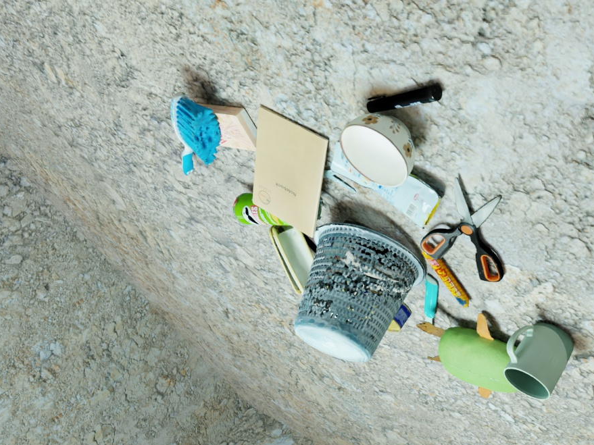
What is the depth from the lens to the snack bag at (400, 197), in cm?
97.3
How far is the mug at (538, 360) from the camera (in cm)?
103.4
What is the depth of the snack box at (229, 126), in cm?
116.2
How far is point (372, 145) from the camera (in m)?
0.847
